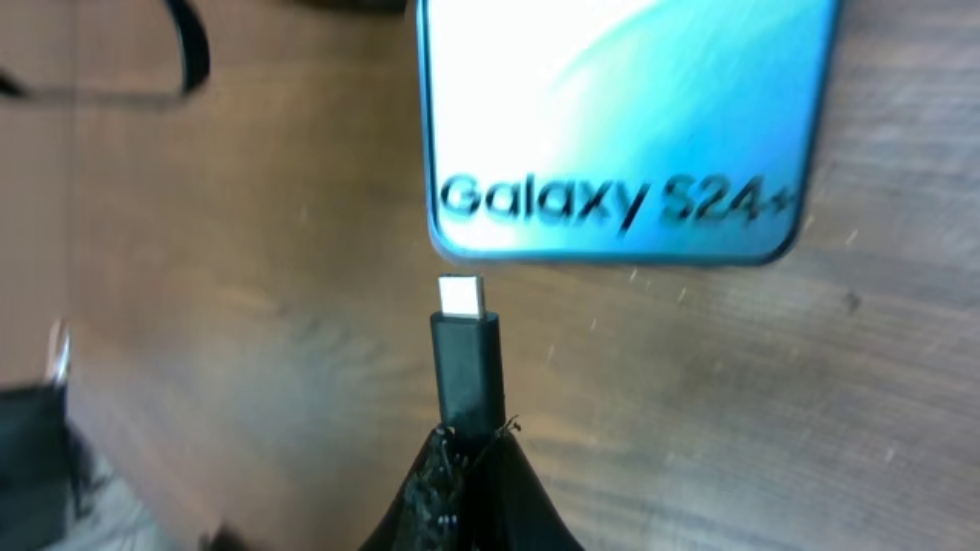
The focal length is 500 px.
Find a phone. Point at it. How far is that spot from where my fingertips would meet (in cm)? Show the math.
Where the fingertips would meet: pixel (484, 455), depth ~ 9.5 cm
Phone: pixel (620, 112), depth ~ 9.5 cm
Forward = object depth - fingertip depth = 9.5 - 9.5 = 0.0 cm
Right of the fingertips ~ 2.6 cm
Down from the fingertips ~ -6.6 cm
Distance = sqrt(forward**2 + right**2 + down**2) = sqrt(0.0**2 + 2.6**2 + (-6.6)**2) = 7.1 cm
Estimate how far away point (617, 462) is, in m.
0.20
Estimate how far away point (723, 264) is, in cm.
10.1
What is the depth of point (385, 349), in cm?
28.2
